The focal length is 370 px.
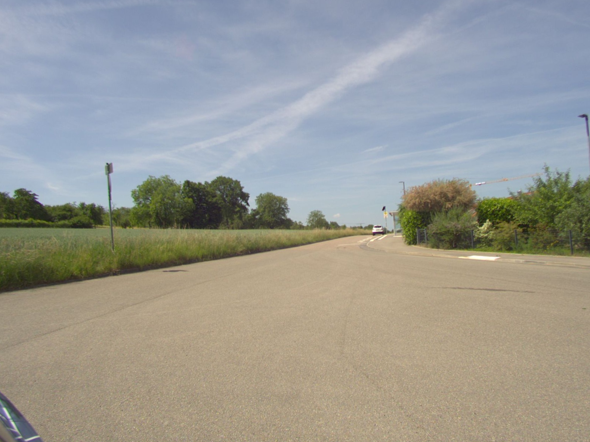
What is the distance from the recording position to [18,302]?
7733 mm

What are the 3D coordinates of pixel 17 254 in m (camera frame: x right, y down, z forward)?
(-7.01, 0.82, 9.46)

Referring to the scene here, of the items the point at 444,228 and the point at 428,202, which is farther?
the point at 428,202

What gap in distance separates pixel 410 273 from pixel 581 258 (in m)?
9.29

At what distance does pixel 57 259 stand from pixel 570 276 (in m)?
15.5

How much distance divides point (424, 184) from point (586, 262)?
42.6 feet

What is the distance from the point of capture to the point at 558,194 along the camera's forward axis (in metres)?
21.4

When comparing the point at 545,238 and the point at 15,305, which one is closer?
the point at 15,305

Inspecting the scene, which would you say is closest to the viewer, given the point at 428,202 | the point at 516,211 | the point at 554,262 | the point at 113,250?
the point at 113,250

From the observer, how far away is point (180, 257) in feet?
50.8

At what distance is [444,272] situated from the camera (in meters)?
12.7

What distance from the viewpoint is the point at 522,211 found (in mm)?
25030

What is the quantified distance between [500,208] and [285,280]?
20304mm

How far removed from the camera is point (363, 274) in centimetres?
1233

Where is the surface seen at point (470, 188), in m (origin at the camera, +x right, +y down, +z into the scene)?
(11.83, -2.14, 24.95)

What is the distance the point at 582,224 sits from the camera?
17.0 m

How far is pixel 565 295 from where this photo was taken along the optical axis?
8266 millimetres

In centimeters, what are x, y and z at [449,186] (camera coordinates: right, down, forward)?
(1045, -226, 2513)

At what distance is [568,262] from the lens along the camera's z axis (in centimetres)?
1496

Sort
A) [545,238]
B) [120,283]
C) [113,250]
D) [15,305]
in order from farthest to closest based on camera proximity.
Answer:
1. [545,238]
2. [113,250]
3. [120,283]
4. [15,305]

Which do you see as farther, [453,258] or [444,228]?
[444,228]

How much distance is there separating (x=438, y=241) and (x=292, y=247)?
11.9 meters

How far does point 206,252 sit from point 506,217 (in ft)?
65.4
